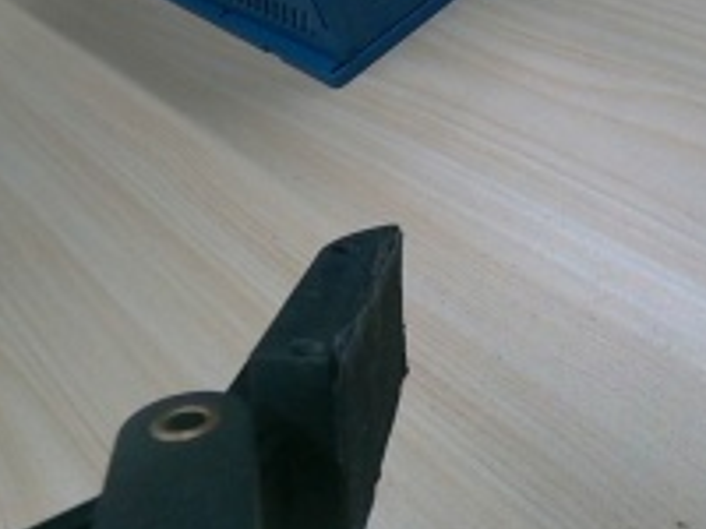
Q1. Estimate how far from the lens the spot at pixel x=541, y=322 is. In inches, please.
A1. 8 inches

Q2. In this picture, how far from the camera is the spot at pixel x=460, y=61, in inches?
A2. 11 inches

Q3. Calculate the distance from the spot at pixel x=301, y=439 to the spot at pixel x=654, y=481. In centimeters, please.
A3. 12 centimeters

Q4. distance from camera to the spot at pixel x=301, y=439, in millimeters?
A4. 75 millimeters

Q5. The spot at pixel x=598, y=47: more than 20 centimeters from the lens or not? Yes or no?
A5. yes

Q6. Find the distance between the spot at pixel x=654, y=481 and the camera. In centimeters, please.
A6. 16 centimeters

